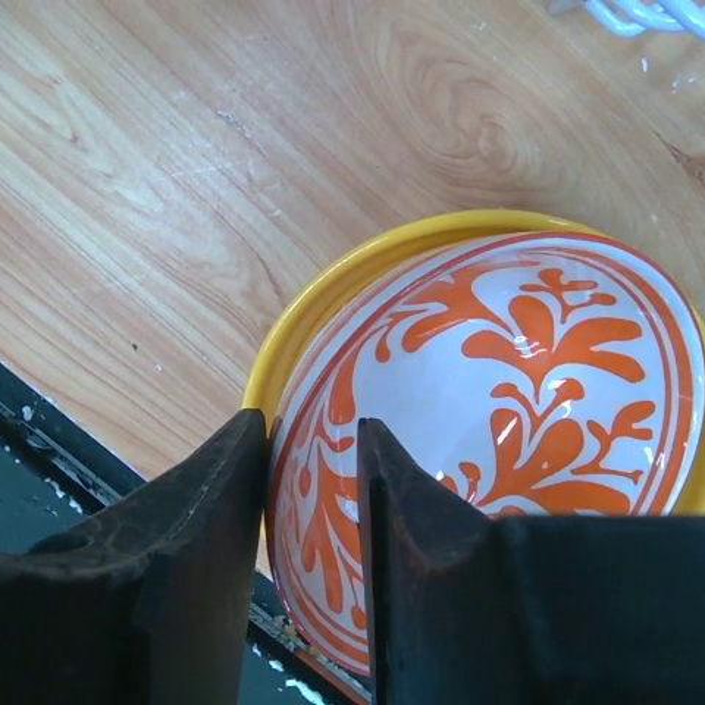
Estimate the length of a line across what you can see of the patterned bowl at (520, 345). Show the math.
Actual size ≈ 10.7 cm
Edges: (268, 518), (695, 320)
Apparent size = sqrt((695 - 268)^2 + (518 - 320)^2) = 471 px
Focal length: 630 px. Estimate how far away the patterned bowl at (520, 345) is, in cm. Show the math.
Depth = focal length * actual size / apparent size = 630 * 10.7 / 471 = 14.3 cm
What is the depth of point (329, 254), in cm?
20.3
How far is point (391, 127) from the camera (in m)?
0.192
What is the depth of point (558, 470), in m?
0.148
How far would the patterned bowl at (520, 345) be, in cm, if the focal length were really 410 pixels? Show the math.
Depth = focal length * actual size / apparent size = 410 * 10.7 / 471 = 9.3 cm
